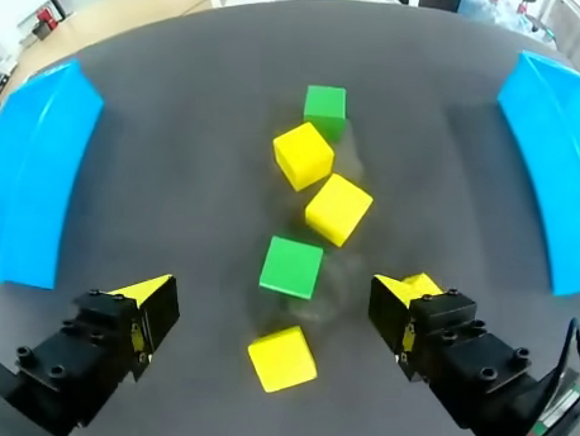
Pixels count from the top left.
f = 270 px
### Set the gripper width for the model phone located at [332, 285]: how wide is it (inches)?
not visible

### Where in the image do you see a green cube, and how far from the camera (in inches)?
[290, 266], 5.4 in

